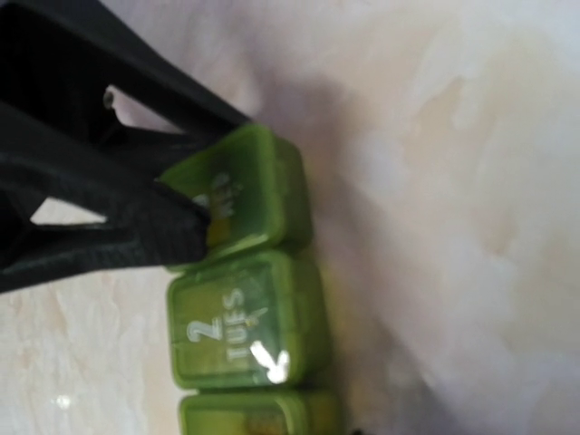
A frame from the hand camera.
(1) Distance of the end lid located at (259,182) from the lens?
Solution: 0.099 metres
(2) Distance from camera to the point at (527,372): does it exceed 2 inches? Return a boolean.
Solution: true
